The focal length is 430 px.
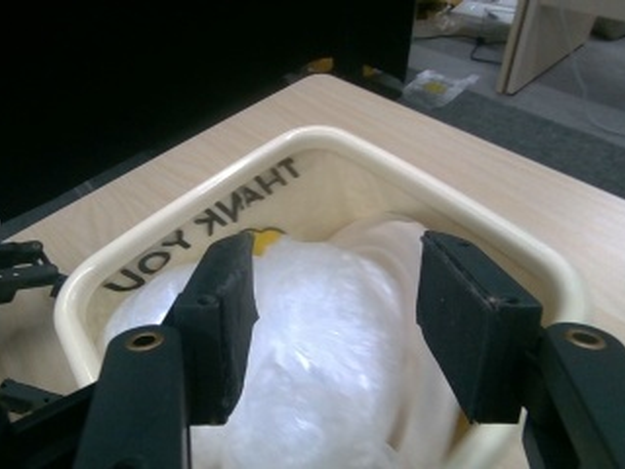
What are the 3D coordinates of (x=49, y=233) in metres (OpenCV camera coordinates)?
(-0.260, -0.001, 0.410)

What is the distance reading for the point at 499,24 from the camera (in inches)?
74.51

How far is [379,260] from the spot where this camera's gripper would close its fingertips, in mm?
91

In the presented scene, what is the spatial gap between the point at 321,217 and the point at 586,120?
1.593 meters

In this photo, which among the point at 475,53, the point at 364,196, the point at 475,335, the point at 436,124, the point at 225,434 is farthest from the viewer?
the point at 475,53

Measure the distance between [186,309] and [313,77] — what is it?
54.3 cm

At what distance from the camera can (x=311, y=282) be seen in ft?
0.574

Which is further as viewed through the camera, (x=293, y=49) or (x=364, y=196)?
(x=293, y=49)

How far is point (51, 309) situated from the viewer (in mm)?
347

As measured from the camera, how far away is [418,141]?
0.453 metres

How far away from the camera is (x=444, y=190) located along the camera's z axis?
18.6 cm

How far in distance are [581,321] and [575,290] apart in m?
0.015

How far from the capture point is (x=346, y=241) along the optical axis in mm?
217

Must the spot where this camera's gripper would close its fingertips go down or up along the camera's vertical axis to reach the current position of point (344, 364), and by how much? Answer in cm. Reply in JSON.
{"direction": "down", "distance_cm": 3.8}

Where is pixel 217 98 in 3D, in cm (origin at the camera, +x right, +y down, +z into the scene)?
(-31.3, -44.8, 139.1)

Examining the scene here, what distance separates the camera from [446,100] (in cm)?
164.0

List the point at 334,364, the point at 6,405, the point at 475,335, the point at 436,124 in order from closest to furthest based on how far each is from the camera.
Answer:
the point at 475,335
the point at 334,364
the point at 6,405
the point at 436,124

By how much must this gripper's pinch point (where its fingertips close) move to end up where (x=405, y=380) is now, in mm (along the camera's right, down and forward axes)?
(27, 44, 35)

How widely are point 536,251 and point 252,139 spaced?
376 millimetres

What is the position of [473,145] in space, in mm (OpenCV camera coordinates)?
(165, -91, 439)

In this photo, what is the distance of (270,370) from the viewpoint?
0.437 feet

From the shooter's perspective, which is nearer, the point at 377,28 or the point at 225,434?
the point at 225,434

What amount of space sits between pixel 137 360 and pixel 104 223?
0.396 m

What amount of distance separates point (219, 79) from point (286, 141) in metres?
1.253

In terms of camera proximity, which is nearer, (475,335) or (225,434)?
(475,335)

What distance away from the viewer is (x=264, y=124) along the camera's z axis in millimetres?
505

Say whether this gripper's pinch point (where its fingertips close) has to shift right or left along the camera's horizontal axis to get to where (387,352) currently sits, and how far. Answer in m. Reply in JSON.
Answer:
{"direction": "right", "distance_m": 0.022}
